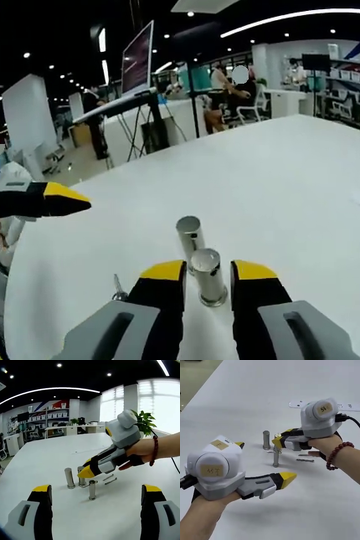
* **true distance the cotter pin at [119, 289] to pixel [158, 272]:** 39 mm
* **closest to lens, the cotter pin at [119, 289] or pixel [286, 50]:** the cotter pin at [119, 289]
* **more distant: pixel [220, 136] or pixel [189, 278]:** pixel [220, 136]
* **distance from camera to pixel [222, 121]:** 1978 mm
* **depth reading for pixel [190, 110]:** 1826 mm
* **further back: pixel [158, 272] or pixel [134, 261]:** pixel [134, 261]
